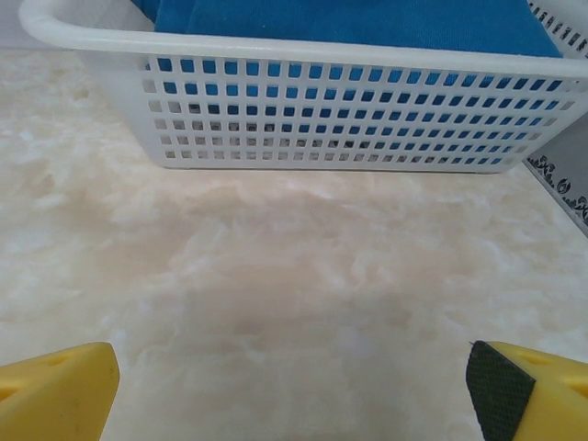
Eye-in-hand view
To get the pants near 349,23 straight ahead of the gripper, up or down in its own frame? The gripper should go up.
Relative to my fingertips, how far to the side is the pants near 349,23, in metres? For the pants near 349,23: 0.034 m right.
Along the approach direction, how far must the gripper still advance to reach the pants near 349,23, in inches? Something like 7.3 in.
